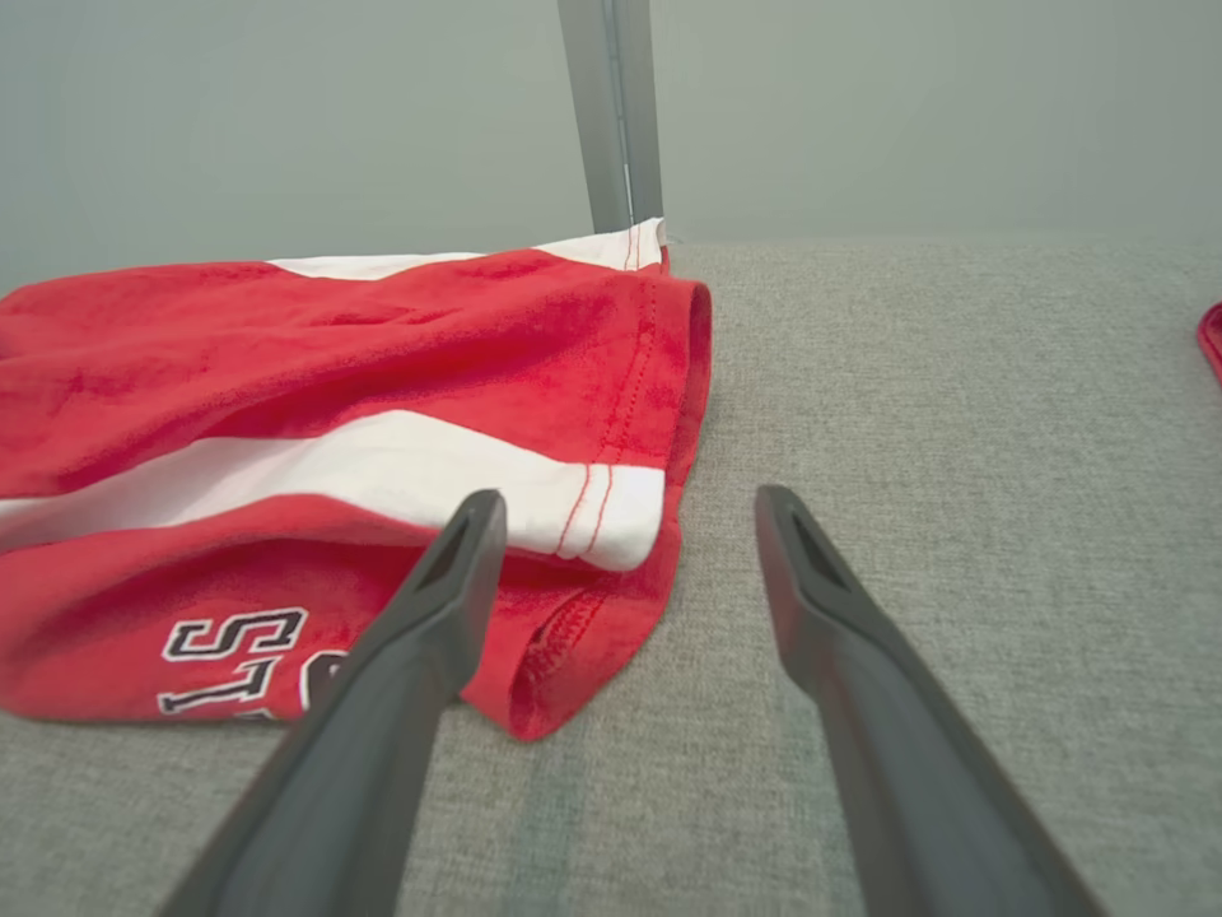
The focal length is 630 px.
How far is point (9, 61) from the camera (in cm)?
62.6
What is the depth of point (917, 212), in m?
0.576
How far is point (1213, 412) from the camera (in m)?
0.177
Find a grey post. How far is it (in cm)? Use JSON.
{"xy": [612, 115], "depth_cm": 56.8}
